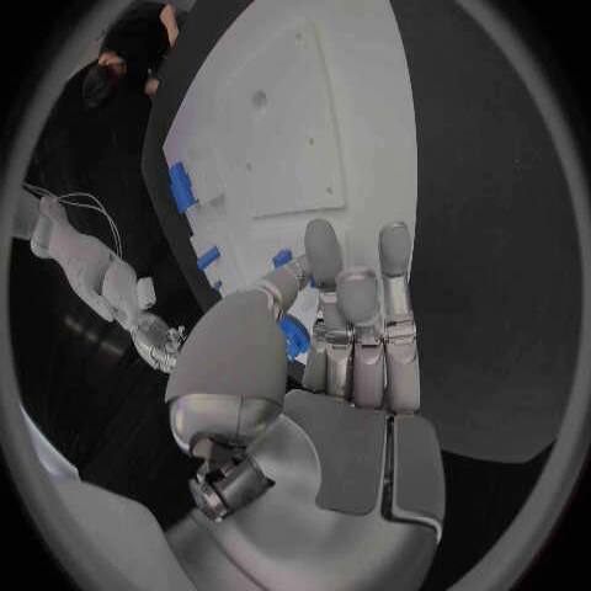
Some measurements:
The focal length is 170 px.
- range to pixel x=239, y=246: 23.0cm
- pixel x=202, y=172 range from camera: 16.5cm
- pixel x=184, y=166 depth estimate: 21.5cm
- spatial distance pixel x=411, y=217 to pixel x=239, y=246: 21.1cm
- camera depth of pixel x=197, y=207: 25.3cm
